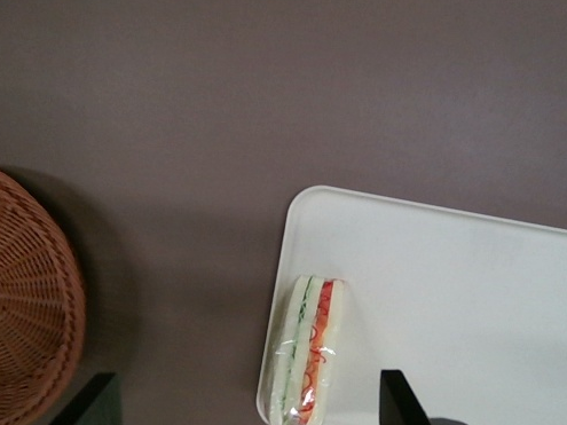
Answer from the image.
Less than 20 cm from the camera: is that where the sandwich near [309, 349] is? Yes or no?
no
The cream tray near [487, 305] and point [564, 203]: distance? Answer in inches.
4.8
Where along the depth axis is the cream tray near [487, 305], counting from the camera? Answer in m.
0.426
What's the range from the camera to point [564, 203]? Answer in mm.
409
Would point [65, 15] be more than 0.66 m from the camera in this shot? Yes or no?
no
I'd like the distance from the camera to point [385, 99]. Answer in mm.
425
